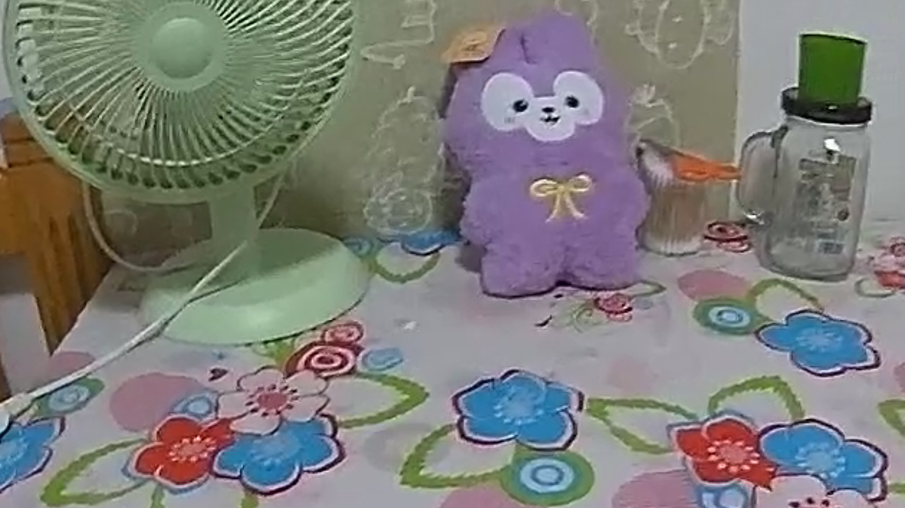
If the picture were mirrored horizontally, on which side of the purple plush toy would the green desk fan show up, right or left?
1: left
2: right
2

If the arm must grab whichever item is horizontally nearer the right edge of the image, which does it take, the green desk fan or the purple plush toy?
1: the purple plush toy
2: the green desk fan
1

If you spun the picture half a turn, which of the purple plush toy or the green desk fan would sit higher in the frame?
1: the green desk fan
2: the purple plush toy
2

